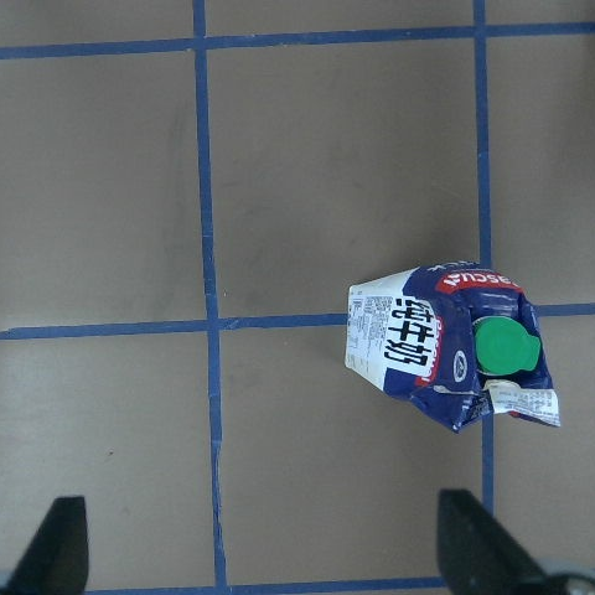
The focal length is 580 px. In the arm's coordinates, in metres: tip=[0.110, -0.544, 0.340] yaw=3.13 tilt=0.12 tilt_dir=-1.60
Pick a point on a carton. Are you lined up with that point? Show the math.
Carton: at (443, 347)
Going straight down, the gripper lands at: (231, 366)
Offset right in the picture ≈ 0.124 m
Offset up in the picture ≈ 0.025 m
Picture right, in the arm's axes = (cos(yaw), sin(yaw)) = (cos(3.13), sin(3.13)) = (-1.000, 0.012)
Picture up, in the arm's axes = (-sin(yaw), cos(yaw)) = (-0.012, -1.000)
Move = offset right × picture right + offset up × picture up = 0.124 × (-1.000, 0.012) + 0.025 × (-0.012, -1.000) = (-0.124, -0.024) m
New position = tip + move = (0.110, -0.544) + (-0.124, -0.024) = (-0.014, -0.568) m
Distance to move = √((-0.124)² + (-0.024)²) = 0.126 m
Lined up (within 0.02 m)? 0.126 ≥ 0.02, so no
